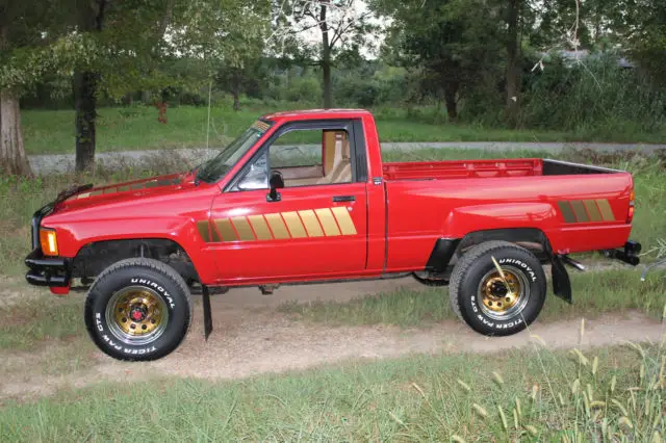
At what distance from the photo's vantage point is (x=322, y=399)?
15.4 feet

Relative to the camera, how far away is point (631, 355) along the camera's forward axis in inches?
222

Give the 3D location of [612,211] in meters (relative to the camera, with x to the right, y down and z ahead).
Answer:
(2.53, -0.09, 6.43)

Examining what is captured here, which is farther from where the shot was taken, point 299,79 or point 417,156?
point 299,79

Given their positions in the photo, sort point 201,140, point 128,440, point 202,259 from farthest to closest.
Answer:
point 201,140 → point 202,259 → point 128,440

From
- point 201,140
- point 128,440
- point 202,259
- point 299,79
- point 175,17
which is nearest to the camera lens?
point 128,440

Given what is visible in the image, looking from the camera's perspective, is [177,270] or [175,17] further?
[175,17]

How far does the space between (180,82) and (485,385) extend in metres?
10.6

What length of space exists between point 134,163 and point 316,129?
10.1 m

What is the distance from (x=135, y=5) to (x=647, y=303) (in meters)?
11.6

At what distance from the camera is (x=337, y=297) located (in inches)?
303

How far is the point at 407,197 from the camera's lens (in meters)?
6.19

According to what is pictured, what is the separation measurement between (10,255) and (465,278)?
5.88 m

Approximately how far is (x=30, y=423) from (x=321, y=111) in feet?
11.6

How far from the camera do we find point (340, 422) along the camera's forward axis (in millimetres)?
4293

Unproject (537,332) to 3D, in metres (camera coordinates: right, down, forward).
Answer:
(1.86, 1.01, 6.45)

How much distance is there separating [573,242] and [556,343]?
38.0 inches

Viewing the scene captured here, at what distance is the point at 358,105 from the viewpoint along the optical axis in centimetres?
4659

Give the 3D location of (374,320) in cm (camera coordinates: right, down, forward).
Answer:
(39, 95, 676)

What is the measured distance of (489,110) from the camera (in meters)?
33.2

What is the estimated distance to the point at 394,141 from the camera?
24594 mm

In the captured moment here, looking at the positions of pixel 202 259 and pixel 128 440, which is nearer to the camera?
pixel 128 440

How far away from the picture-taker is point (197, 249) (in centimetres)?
604
